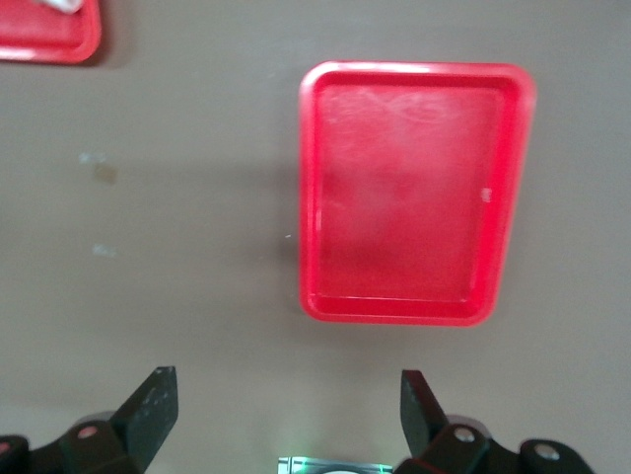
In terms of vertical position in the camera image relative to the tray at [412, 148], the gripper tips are further down.
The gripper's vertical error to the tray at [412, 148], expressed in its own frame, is 135mm up.
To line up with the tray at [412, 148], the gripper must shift right.
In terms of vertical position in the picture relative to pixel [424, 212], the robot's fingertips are further down.
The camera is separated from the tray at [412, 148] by 478mm.
